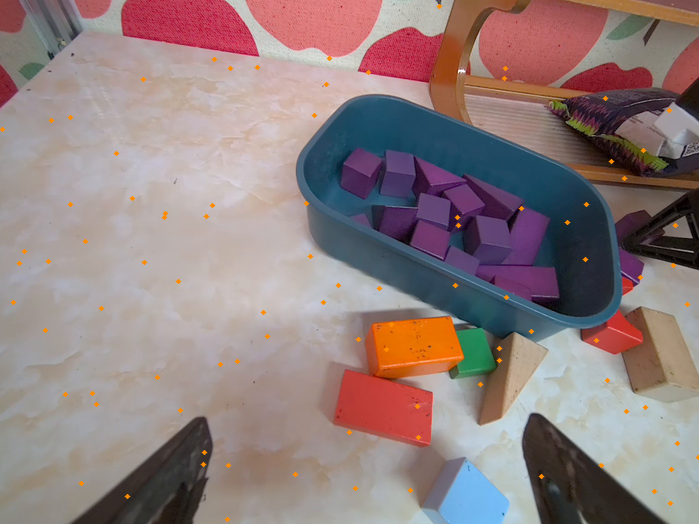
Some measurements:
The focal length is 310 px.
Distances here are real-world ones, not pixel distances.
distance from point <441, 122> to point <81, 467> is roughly 34.3 centimeters
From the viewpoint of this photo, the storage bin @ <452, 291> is 21.5 centimeters away.
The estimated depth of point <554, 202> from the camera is 28.0 centimeters.
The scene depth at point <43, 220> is 25.1 centimeters.
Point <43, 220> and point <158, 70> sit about 22.8 centimeters from each other.
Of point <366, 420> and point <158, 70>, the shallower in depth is point <366, 420>.
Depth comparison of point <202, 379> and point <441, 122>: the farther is point <441, 122>.
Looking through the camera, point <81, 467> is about 17.5 centimeters away.
